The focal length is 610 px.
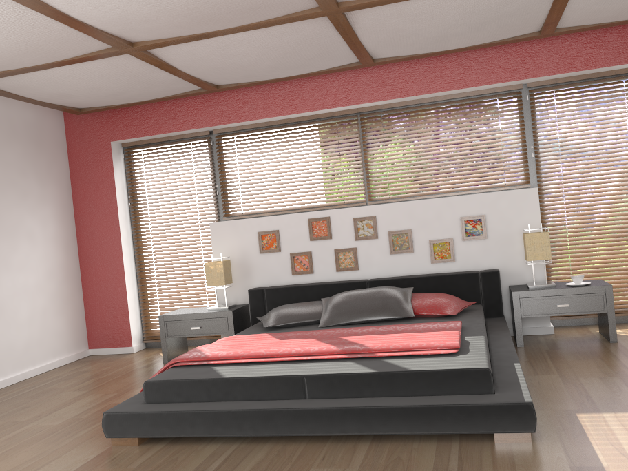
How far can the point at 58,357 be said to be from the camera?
5.73m

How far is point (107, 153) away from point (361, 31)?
3.06 meters

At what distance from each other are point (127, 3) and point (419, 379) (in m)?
2.45

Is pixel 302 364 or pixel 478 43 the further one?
pixel 478 43

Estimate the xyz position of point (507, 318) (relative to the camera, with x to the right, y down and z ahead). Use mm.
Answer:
(1602, 688, 5060)

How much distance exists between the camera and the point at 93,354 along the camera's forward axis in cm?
614

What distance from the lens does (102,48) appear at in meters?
4.09

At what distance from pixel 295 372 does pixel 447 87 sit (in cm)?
308

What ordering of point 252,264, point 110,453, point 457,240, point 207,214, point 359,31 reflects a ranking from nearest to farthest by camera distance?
point 110,453, point 359,31, point 457,240, point 252,264, point 207,214

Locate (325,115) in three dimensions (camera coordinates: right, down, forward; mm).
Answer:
(105, -1108, 5641)

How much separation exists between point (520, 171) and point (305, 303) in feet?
7.13

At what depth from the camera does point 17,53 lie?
385 cm

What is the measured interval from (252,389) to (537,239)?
2.66 meters

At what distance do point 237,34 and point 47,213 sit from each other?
290 cm

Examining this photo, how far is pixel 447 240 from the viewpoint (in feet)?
16.9

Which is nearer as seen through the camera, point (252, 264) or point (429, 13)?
point (429, 13)

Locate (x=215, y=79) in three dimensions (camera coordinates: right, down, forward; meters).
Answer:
(-0.82, -1.30, 5.09)

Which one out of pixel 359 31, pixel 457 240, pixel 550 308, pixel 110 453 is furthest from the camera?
pixel 457 240

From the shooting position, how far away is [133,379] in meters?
4.86

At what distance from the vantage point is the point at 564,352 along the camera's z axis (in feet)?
14.1

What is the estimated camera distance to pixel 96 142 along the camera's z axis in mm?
6068

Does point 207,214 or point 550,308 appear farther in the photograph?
point 207,214

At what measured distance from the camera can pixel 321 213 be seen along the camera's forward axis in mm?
5422
